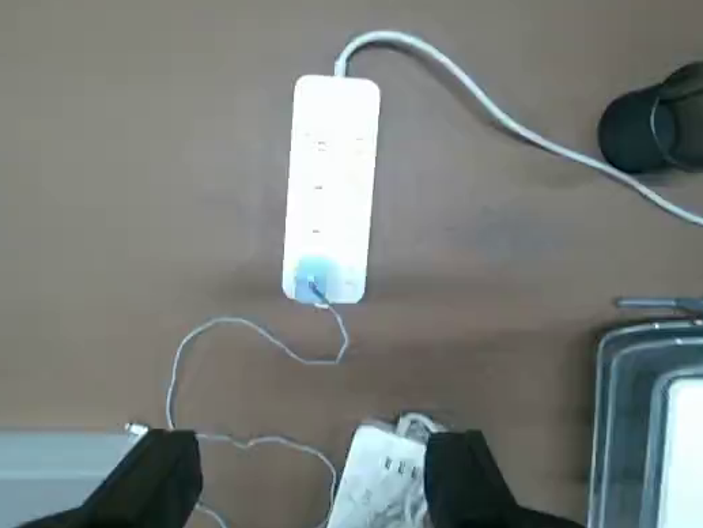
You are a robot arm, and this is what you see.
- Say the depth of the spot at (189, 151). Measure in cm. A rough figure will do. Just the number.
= 51
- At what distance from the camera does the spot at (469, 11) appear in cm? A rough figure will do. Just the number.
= 51
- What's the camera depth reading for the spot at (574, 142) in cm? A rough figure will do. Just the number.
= 52
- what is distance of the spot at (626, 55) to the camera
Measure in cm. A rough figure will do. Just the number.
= 52
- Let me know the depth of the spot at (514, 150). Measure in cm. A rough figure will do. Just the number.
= 52
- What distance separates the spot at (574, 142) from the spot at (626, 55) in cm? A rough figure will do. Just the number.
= 10
